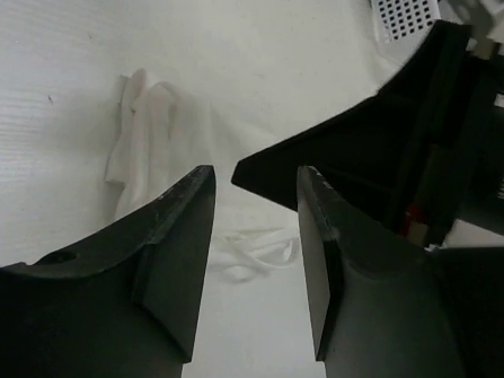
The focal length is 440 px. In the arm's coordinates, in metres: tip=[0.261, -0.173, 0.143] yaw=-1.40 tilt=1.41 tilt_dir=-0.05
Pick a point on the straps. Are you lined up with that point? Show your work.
Straps: at (255, 249)
Where the gripper would land if lowered vertically: (49, 224)
Gap right in the picture ≈ 0.168 m
Gap up in the picture ≈ 0.007 m, after correcting for the viewing angle (in raw pixels, the point is below the landing spot)
Picture right, in the arm's axes = (cos(yaw), sin(yaw)) = (cos(-1.40), sin(-1.40)) = (0.170, -0.985)
Picture up, in the arm's axes = (-sin(yaw), cos(yaw)) = (0.985, 0.170)
Move = gap right * picture right + gap up * picture up = 0.168 * (0.170, -0.985) + 0.007 * (0.985, 0.170) = (0.035, -0.164) m
Goal = tip + move = (0.261, -0.173) + (0.035, -0.164) = (0.296, -0.337) m
Length of the move = sqrt(0.035^2 + (-0.164)^2) = 0.168 m
Lined up (within 0.02 m)? 0.168 >= 0.02, so no
